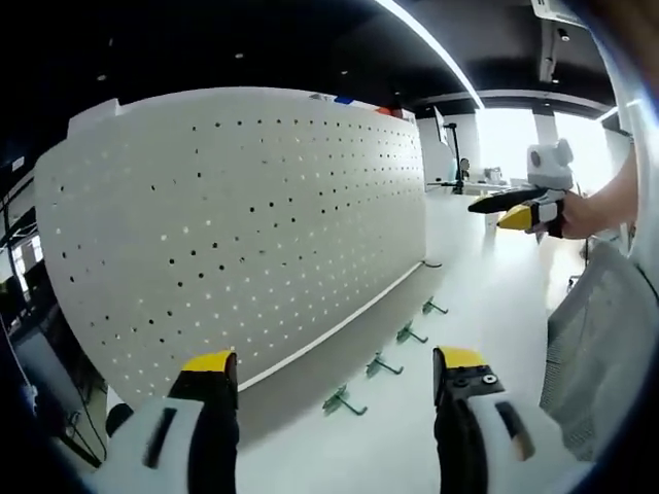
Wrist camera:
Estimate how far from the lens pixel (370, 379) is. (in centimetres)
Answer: 25.4cm
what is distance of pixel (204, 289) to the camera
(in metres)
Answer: 0.205m
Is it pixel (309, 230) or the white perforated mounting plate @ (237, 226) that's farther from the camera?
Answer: pixel (309, 230)
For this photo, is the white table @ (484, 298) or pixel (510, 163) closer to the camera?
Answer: the white table @ (484, 298)
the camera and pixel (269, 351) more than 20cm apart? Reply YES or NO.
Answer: YES
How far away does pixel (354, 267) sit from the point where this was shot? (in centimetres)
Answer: 36.8cm
